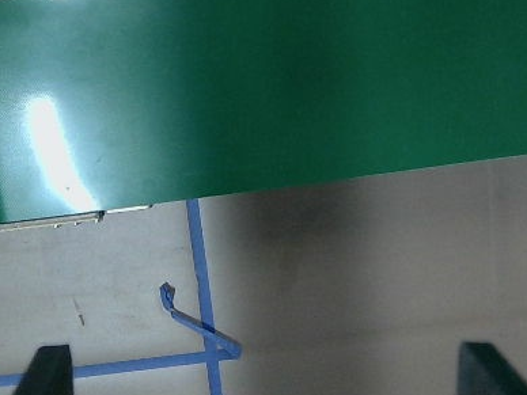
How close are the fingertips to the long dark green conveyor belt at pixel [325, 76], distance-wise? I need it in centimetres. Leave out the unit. 27.5
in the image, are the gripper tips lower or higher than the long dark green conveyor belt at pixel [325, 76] lower
